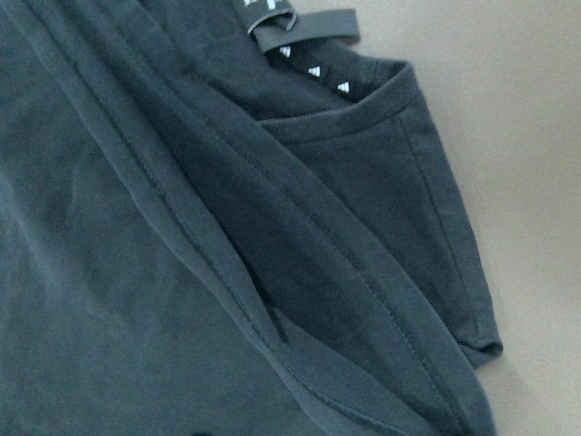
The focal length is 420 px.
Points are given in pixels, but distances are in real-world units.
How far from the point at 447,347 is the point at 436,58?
151 mm

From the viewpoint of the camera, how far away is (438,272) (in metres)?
0.22

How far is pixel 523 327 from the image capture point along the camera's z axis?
0.22 meters

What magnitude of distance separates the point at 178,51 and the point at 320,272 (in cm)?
15.3

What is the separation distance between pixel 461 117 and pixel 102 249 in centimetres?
22.8

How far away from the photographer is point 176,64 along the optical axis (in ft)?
0.81

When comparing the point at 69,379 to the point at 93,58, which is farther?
the point at 69,379

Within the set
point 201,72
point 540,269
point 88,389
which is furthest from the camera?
point 88,389

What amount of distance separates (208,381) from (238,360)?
25 millimetres

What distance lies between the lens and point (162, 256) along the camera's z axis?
0.853 feet

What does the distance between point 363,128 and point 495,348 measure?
13.6 cm

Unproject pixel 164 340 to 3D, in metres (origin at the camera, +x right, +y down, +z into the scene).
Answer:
(-0.080, 0.078, 0.264)

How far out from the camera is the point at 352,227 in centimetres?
23.2

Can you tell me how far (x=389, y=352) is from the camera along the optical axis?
229mm

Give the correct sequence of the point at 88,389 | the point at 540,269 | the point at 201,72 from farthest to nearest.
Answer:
the point at 88,389 > the point at 201,72 > the point at 540,269

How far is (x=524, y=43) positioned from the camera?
208 millimetres

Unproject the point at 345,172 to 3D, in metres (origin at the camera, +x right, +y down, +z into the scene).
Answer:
(0.029, -0.024, 0.229)

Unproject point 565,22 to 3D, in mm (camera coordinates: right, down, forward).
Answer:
(134, -95, 204)

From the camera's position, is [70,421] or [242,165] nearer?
[242,165]

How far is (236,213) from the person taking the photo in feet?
0.81

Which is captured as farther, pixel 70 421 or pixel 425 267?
pixel 70 421

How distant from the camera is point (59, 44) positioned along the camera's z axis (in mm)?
262

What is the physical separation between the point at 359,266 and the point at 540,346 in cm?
10.2
